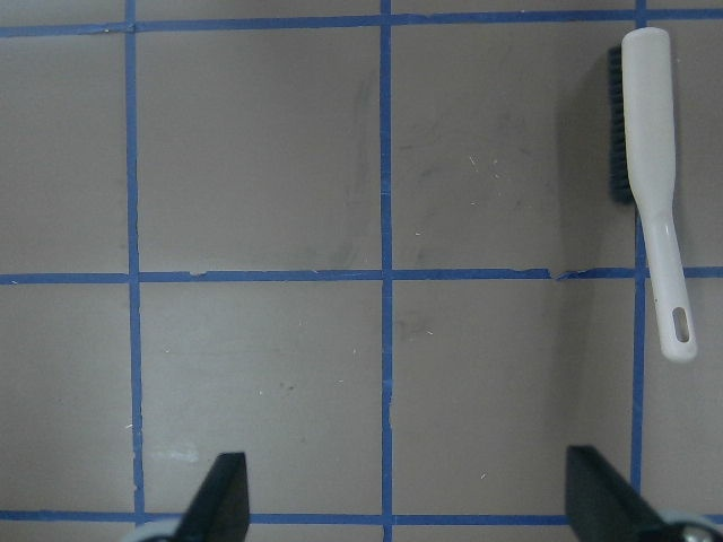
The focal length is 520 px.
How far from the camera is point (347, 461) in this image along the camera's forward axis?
0.507 m

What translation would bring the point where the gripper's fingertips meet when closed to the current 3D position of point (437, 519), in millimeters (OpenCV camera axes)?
(60, 181, 345)

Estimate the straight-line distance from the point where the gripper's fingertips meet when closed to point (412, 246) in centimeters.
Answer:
34.6

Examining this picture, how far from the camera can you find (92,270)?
1.662ft

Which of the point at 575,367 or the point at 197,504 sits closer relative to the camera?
the point at 197,504

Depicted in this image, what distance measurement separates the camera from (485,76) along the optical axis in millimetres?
484

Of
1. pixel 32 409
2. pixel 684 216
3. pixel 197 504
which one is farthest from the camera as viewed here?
pixel 32 409

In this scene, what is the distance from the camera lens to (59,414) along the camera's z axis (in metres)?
0.515

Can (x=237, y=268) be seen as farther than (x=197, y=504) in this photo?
Yes

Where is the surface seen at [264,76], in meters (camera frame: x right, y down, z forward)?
(-0.092, -0.184, 0.492)

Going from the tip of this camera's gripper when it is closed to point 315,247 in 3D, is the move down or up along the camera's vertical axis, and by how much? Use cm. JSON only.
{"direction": "up", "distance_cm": 8.1}

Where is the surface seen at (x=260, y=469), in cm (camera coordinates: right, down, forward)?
(-10.0, 19.1, 51.0)

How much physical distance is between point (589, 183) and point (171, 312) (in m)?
0.413

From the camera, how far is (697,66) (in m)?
0.476

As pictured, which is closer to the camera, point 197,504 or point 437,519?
point 197,504

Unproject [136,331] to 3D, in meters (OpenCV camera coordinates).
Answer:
(-0.220, 0.057, 0.508)

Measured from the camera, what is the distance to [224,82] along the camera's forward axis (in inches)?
19.41

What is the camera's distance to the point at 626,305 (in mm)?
490

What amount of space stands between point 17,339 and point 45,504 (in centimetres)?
16.8

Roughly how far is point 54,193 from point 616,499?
539 millimetres

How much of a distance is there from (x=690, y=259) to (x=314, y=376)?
369 millimetres

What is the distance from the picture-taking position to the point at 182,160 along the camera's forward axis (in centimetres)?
49.8

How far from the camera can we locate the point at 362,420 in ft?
1.654

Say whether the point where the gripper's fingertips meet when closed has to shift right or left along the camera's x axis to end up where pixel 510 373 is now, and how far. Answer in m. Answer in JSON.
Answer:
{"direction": "right", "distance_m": 0.127}

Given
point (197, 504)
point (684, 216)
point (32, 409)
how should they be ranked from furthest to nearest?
point (32, 409) → point (684, 216) → point (197, 504)

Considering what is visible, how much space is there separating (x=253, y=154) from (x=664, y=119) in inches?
14.08

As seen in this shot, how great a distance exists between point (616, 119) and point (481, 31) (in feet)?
0.485
